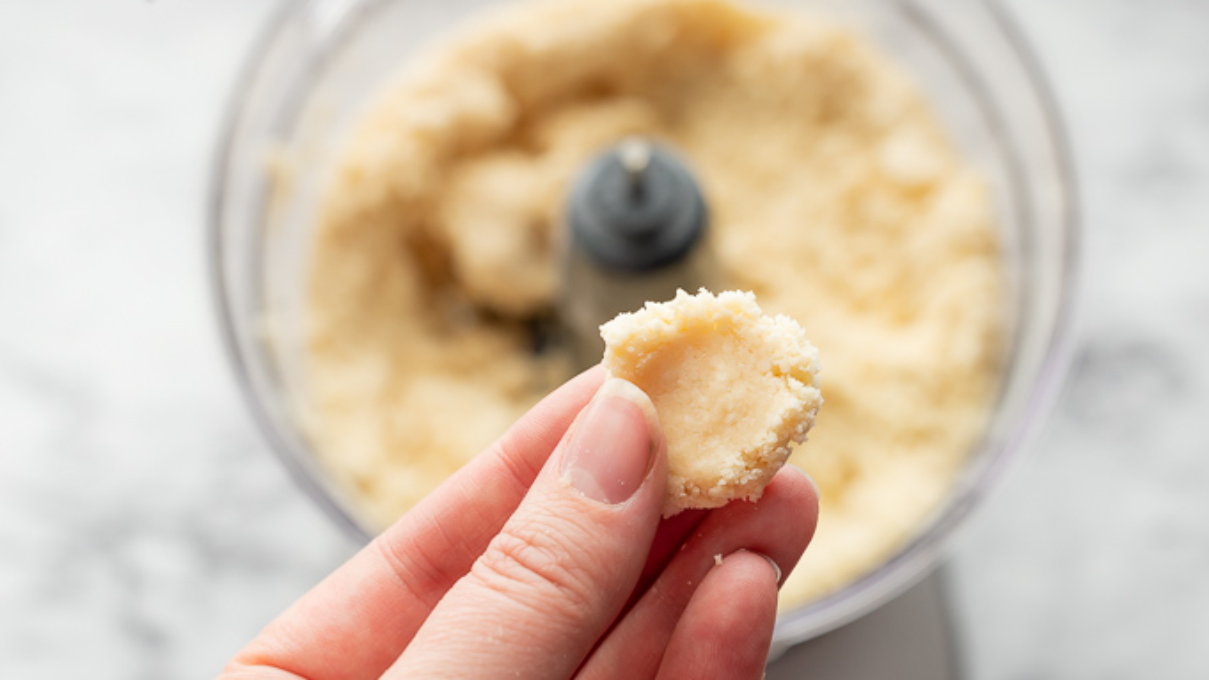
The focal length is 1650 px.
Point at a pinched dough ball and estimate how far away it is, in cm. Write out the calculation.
Position in the image: (719, 389)
Edge pixels: (673, 300), (766, 487)
Apparent span = sqrt((766 - 673)^2 + (487 - 300)^2) = 209 px
Physical span ≈ 3.2 cm
Distance from the camera = focal length * physical span / apparent span = 1650 * 3.2 / 209 = 25.3 cm
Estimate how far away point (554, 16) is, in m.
0.38
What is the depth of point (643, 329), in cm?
24.9
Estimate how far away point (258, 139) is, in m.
0.37
